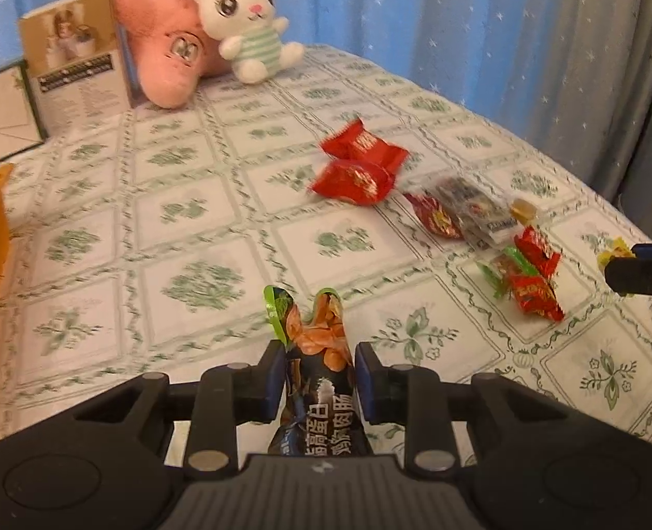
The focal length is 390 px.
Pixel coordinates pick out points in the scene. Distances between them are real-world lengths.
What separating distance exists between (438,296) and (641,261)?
127mm

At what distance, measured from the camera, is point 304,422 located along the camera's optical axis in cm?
12.8

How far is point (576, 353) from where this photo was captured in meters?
0.20

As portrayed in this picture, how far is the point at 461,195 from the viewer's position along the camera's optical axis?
27.4cm

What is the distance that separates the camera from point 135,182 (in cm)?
32.0

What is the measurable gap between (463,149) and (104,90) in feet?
1.52

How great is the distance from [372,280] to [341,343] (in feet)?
0.32

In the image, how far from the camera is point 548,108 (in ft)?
3.00

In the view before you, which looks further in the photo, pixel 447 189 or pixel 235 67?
pixel 235 67

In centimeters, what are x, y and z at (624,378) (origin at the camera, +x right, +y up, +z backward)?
(18.9, -7.3, -18.2)

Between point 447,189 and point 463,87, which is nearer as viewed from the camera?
point 447,189

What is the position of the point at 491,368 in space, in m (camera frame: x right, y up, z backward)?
(0.092, -0.058, -0.197)

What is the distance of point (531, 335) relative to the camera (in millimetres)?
211

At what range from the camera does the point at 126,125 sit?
1.371 ft

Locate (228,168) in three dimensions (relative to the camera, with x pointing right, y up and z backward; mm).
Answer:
(-88, 87, -335)

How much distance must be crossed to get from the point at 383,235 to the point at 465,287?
70 mm

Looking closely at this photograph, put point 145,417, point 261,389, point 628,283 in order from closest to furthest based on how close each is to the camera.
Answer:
point 145,417 < point 261,389 < point 628,283

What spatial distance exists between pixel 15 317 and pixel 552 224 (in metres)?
0.43

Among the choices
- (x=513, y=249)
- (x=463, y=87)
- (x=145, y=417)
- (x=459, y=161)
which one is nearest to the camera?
(x=145, y=417)

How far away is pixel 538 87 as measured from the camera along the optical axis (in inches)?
35.00

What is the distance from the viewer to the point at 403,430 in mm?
172

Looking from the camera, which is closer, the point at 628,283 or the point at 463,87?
the point at 628,283

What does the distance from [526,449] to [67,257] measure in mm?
315
